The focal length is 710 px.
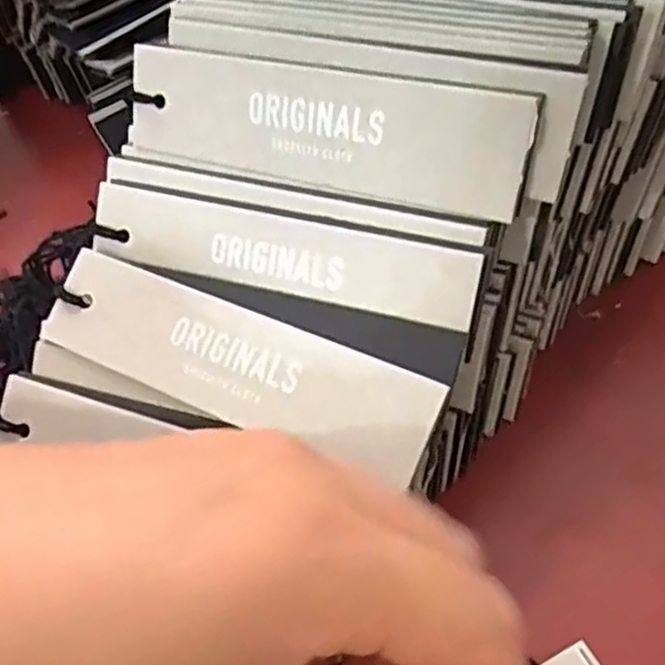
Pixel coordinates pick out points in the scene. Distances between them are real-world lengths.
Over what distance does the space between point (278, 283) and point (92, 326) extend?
0.204ft

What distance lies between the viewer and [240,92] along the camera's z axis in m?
0.207

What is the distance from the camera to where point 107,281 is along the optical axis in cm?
22.4

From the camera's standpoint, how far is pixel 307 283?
20.3 cm

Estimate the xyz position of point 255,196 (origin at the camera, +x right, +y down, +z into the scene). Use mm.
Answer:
(-23, -41, 212)

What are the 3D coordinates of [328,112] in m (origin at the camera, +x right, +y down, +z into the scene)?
(-0.001, -0.062, 0.197)

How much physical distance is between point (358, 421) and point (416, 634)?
7.6 cm

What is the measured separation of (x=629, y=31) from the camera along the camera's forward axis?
185mm

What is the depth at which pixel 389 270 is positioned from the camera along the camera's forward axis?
0.196 m

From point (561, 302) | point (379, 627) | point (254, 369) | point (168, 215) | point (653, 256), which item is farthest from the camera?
point (653, 256)

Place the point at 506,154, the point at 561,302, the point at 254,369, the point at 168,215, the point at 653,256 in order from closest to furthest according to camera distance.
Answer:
the point at 506,154 → the point at 254,369 → the point at 168,215 → the point at 561,302 → the point at 653,256

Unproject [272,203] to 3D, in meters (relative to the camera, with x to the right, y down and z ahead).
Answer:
(-0.018, -0.038, 0.210)

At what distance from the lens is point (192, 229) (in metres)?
0.217

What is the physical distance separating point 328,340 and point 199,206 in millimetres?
61

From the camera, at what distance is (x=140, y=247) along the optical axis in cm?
22.3

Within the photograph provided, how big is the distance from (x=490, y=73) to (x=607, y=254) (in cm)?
10.8

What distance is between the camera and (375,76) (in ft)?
0.624

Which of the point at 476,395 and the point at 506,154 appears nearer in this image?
the point at 506,154

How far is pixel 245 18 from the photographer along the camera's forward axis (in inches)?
8.30

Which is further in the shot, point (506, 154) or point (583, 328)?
point (583, 328)

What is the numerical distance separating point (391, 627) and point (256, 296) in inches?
4.50

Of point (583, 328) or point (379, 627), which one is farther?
point (583, 328)
